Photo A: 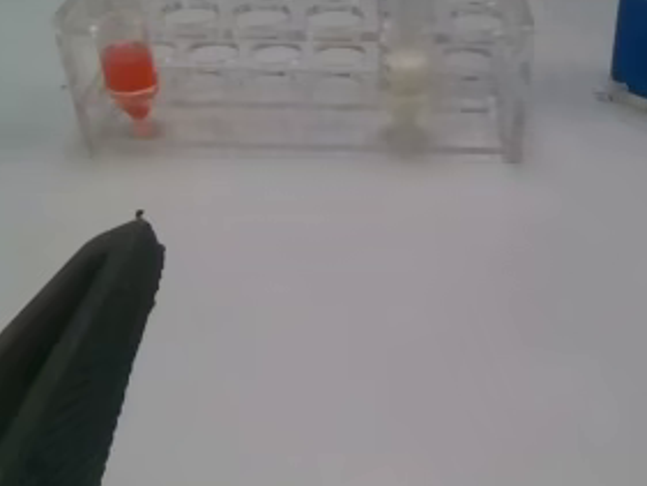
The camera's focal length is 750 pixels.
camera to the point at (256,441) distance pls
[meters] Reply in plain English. Its depth is about 0.273 metres.
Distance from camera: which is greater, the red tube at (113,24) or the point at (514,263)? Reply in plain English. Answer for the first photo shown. Farther: the red tube at (113,24)
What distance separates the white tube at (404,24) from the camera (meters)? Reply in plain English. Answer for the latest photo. The white tube at (404,24) sits about 0.379 metres away.
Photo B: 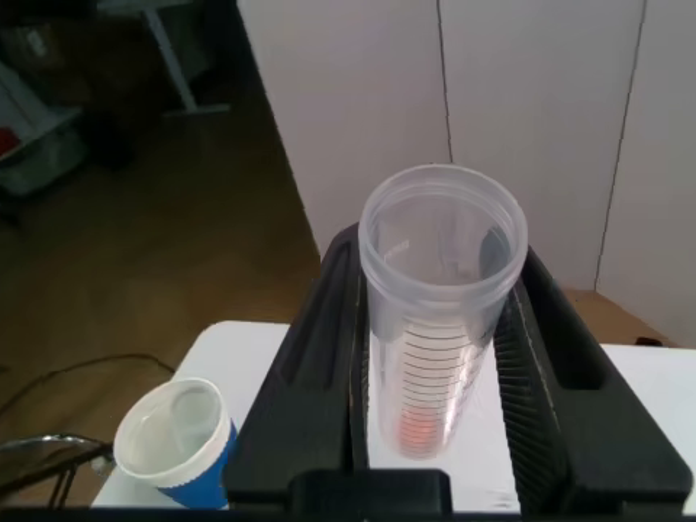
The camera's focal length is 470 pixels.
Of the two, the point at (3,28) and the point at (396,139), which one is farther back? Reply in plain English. The more distant is the point at (3,28).
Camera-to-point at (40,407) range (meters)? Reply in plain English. It's 1.581 metres away.
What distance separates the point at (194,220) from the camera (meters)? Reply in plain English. Its depth is about 2.220 metres.
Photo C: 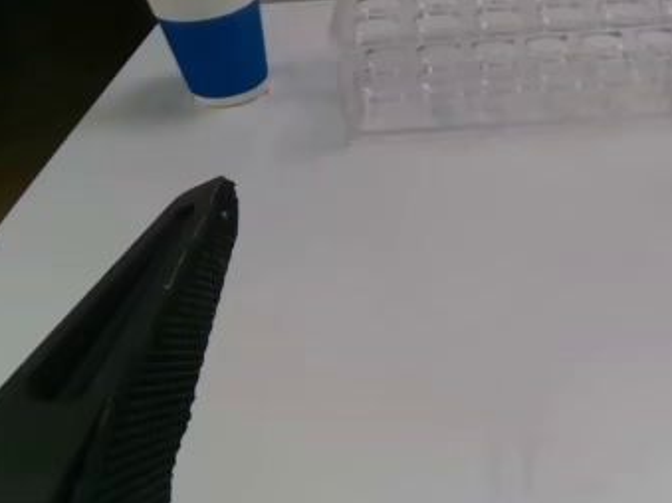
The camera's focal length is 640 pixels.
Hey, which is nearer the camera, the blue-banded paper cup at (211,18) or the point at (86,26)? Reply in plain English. The closer one is the blue-banded paper cup at (211,18).
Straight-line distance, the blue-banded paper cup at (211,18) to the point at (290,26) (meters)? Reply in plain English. 0.154 metres or so.
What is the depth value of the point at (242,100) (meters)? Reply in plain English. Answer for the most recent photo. Looks like 0.469 metres.
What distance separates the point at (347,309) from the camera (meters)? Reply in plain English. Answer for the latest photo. The camera is 0.307 metres from the point at (347,309).
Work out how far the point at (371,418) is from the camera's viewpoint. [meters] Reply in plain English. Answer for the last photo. Somewhere near 0.261 metres.
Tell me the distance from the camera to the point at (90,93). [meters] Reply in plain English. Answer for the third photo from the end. Depth: 0.421 metres.
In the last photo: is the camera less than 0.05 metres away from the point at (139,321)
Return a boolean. False
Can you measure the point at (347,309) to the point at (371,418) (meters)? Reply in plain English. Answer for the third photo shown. Best guess: 0.061 metres.
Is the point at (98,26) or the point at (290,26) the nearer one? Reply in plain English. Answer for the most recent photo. The point at (290,26) is the nearer one.
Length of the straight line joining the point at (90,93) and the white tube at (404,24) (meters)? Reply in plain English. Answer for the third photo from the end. Roughly 0.174 metres.
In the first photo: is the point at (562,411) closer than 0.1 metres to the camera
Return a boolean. False
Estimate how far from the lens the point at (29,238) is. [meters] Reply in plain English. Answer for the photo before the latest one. Close to 2.453 metres.
